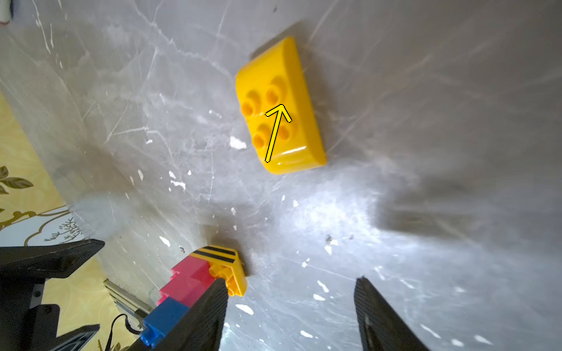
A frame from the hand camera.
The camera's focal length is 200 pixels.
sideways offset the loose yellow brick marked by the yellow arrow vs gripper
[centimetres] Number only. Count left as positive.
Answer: 0.3
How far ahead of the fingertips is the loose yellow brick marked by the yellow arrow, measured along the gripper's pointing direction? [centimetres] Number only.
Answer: 4.0
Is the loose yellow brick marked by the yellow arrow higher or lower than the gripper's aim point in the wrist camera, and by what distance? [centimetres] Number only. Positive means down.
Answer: -7.3
